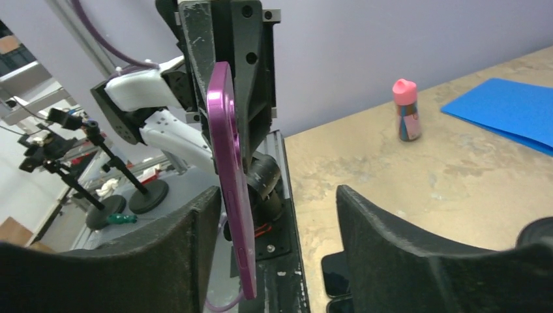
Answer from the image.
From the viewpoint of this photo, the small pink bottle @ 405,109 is 54.7 cm away.
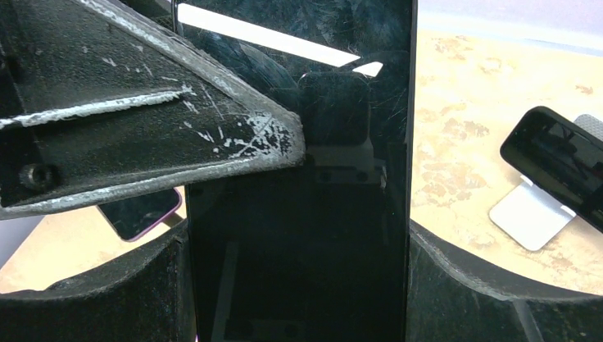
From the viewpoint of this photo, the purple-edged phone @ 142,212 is 35.4 cm away.
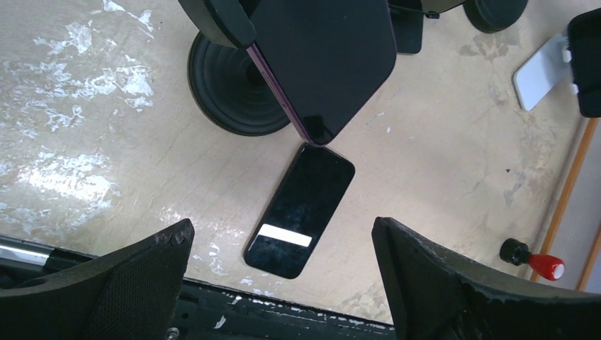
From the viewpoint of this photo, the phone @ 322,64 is 12.8 cm away.
